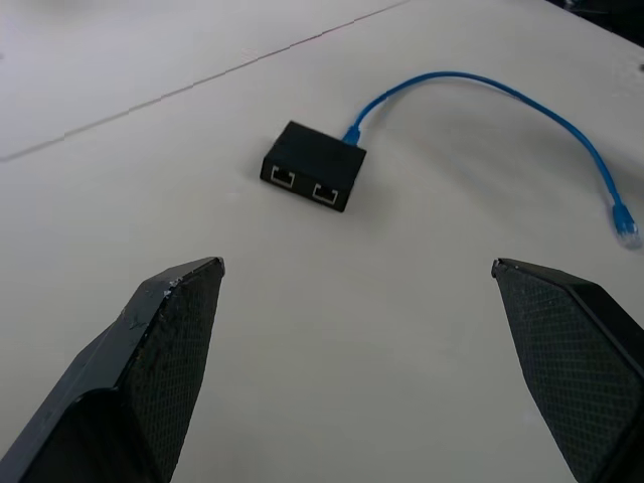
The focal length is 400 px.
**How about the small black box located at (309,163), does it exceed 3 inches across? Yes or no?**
No.

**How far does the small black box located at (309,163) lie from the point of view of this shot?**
Around 230 millimetres.

